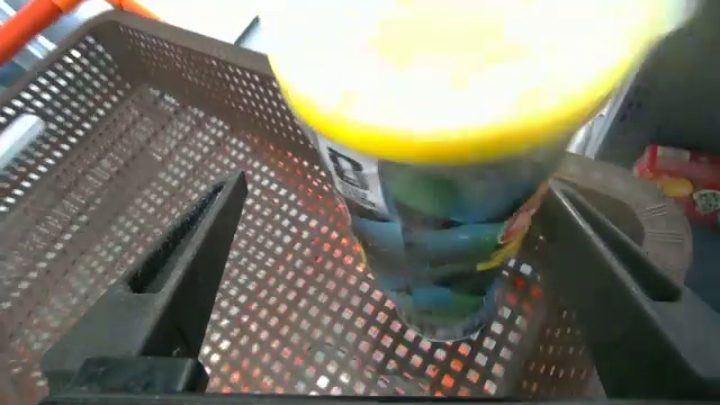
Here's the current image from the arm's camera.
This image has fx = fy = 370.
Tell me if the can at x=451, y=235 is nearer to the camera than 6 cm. no
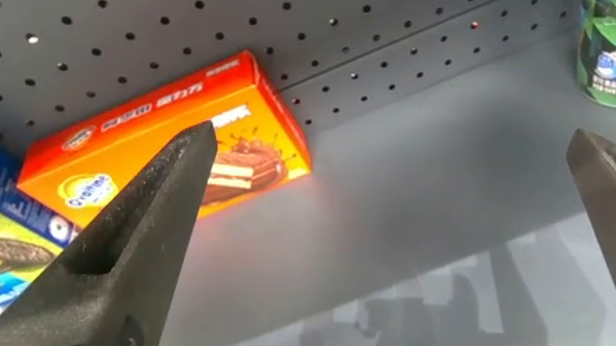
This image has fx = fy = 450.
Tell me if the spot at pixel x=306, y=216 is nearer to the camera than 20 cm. no
